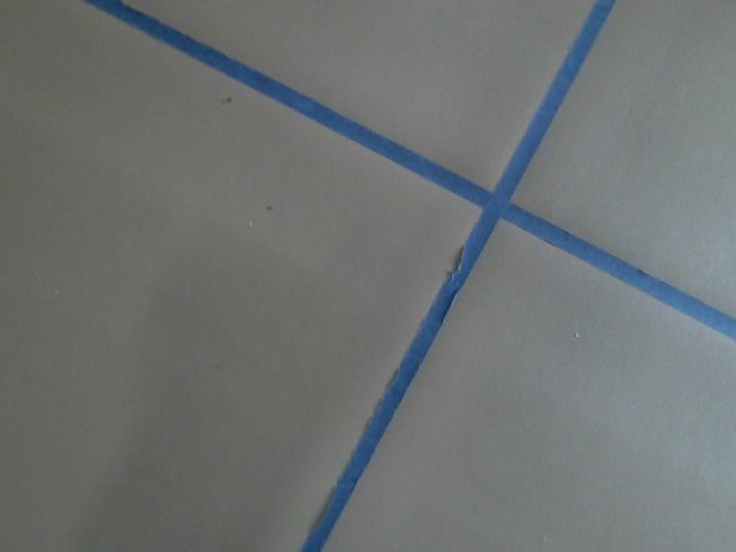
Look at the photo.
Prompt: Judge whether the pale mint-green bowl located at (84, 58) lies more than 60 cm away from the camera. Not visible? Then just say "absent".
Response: absent

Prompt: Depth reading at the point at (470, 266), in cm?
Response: 29.3 cm.

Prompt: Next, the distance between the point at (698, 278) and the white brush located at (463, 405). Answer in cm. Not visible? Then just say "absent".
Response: absent

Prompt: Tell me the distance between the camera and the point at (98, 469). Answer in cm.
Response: 29.0 cm.

